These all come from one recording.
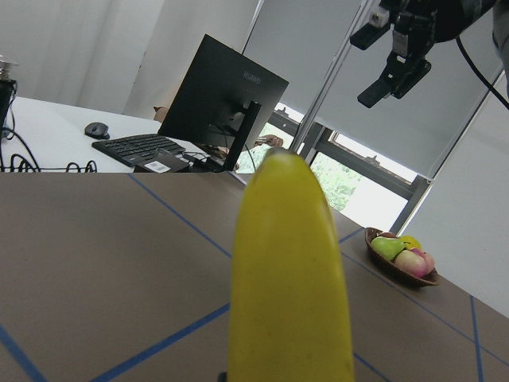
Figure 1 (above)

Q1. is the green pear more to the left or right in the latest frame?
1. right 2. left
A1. 1.

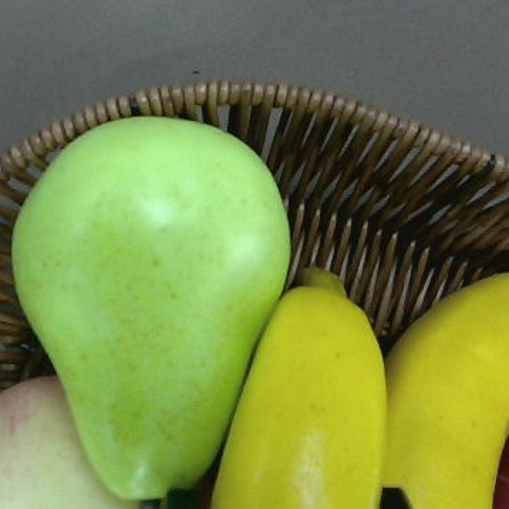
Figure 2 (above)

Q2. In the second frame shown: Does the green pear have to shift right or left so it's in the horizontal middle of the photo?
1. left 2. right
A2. 2.

